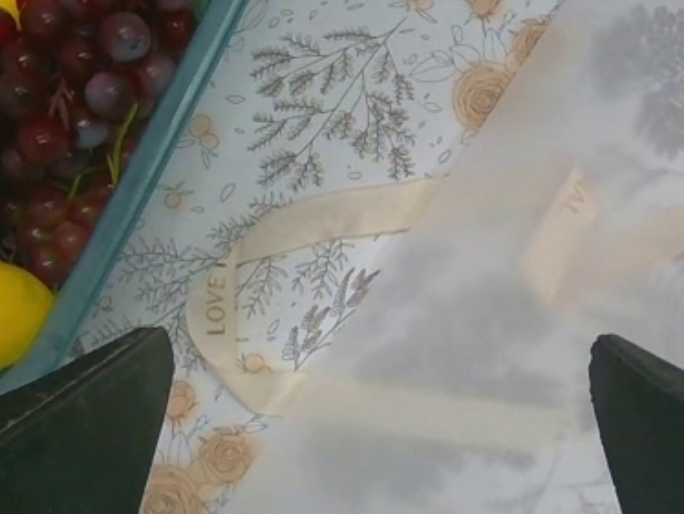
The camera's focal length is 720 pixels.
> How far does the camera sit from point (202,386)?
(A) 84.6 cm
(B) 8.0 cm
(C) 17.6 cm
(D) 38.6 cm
(D) 38.6 cm
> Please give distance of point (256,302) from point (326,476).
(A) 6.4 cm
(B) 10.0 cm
(B) 10.0 cm
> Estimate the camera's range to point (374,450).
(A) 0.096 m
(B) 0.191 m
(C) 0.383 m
(C) 0.383 m
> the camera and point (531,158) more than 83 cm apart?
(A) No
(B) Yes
(A) No
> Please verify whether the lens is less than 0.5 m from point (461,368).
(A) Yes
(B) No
(A) Yes
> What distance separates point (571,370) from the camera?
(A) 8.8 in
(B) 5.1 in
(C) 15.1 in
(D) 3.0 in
(C) 15.1 in
